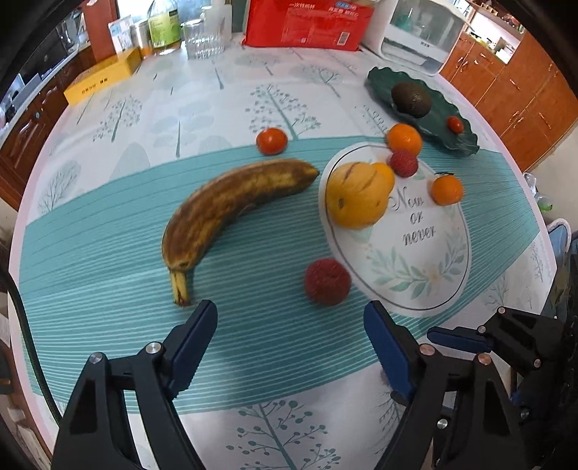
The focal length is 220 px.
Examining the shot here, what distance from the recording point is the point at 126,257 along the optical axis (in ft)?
0.51

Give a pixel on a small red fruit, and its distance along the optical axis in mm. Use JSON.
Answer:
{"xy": [404, 163], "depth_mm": 205}

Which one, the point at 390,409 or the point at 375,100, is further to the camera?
the point at 375,100

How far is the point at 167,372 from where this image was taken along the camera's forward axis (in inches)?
2.45

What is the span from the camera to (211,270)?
6.45 inches

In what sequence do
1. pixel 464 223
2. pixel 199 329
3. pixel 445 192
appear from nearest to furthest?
pixel 199 329, pixel 445 192, pixel 464 223

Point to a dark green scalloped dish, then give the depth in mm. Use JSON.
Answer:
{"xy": [455, 141], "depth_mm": 277}

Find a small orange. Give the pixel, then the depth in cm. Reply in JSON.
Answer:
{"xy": [447, 190], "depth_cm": 19.4}

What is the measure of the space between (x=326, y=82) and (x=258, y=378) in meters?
0.40

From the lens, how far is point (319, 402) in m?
0.14

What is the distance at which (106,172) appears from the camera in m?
0.18

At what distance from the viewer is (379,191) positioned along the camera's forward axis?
15.1 cm

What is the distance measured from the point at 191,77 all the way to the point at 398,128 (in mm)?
322

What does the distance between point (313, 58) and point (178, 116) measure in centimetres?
30.2

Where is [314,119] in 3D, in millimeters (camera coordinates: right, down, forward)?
(33, -155, 242)

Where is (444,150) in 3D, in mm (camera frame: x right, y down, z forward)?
(254, -153, 269)

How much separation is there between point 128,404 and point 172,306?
103 millimetres

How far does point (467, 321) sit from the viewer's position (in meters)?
0.17

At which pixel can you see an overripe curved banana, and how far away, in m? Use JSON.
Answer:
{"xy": [231, 208], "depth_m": 0.156}

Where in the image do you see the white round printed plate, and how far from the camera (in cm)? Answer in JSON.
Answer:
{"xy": [426, 275], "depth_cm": 18.6}

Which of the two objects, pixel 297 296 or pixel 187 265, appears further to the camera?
pixel 297 296

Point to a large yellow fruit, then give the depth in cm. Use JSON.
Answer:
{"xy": [358, 195], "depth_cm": 15.0}

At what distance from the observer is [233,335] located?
0.15 m
